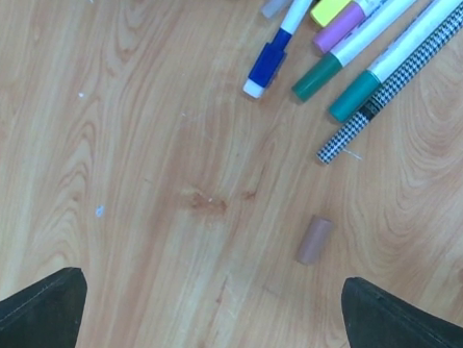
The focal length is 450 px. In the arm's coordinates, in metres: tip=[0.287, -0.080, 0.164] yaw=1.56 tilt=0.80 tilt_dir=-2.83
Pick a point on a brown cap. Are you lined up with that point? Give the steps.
Brown cap: pixel (319, 228)
Going straight down, the gripper lands at: (284, 229)
Gap right in the picture ≈ 0.023 m
Gap up in the picture ≈ 0.002 m
Picture right, in the arm's axes = (cos(yaw), sin(yaw)) = (cos(1.56), sin(1.56)) = (0.011, 1.000)
Picture up, in the arm's axes = (-sin(yaw), cos(yaw)) = (-1.000, 0.011)
Move = gap right × picture right + gap up × picture up = 0.023 × (0.011, 1.000) + 0.002 × (-1.000, 0.011) = (-0.002, 0.023) m
Target = tip + move = (0.287, -0.080) + (-0.002, 0.023) = (0.285, -0.057) m
Length of the move = √((-0.002)² + 0.023²) = 0.023 m
Lined up (within 0.02 m)? 0.023 ≥ 0.02, so no
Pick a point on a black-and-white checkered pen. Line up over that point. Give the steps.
Black-and-white checkered pen: pixel (402, 76)
Going straight down, the gripper lands at: (284, 229)
Gap right in the picture ≈ 0.065 m
Gap up in the picture ≈ 0.091 m
Picture right, in the arm's axes = (cos(yaw), sin(yaw)) = (cos(1.56), sin(1.56)) = (0.011, 1.000)
Picture up, in the arm's axes = (-sin(yaw), cos(yaw)) = (-1.000, 0.011)
Move = gap right × picture right + gap up × picture up = 0.065 × (0.011, 1.000) + 0.091 × (-1.000, 0.011) = (-0.090, 0.066) m
Target = tip + move = (0.287, -0.080) + (-0.090, 0.066) = (0.197, -0.014) m
Length of the move = √((-0.090)² + 0.066²) = 0.112 m
Lined up before moving (within 0.02 m)? 0.112 ≥ 0.02, so no
